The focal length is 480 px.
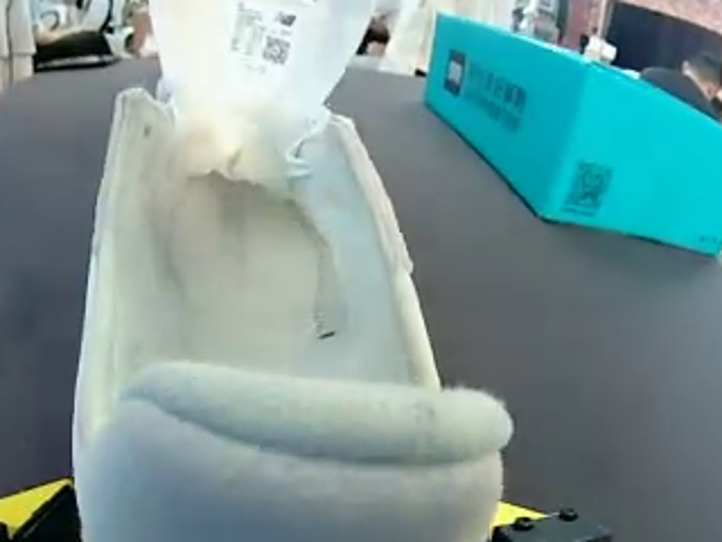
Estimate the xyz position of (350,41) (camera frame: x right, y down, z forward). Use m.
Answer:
(0.000, -0.073, 0.141)

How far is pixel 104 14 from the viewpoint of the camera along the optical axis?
243.1cm

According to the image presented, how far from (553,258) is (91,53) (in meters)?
2.550

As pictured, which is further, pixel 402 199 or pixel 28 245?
pixel 402 199

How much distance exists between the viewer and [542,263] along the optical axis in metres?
0.329

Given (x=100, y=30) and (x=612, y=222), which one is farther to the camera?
(x=100, y=30)

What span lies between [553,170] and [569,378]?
205mm

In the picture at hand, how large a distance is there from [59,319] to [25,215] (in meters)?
0.126

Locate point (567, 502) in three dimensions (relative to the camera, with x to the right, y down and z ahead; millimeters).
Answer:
(92, 91, 169)

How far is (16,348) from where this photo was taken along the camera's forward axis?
17.2 centimetres

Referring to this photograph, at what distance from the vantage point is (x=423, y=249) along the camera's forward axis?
0.307 metres

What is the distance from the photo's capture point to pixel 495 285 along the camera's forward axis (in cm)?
28.9

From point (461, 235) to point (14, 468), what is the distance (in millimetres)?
302

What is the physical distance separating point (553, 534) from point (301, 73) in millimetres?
150

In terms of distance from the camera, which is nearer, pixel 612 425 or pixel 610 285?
pixel 612 425

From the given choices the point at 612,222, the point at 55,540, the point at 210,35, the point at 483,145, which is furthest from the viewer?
the point at 483,145

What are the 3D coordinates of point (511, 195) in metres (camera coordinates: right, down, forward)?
(0.141, -0.071, 0.424)

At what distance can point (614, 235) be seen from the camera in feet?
1.344

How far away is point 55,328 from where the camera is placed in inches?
7.40

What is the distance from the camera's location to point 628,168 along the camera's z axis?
374mm

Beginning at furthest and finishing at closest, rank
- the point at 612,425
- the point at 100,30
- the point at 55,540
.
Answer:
the point at 100,30
the point at 612,425
the point at 55,540

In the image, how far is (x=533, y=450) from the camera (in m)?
0.189

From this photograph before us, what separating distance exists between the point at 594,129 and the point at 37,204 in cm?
43.3
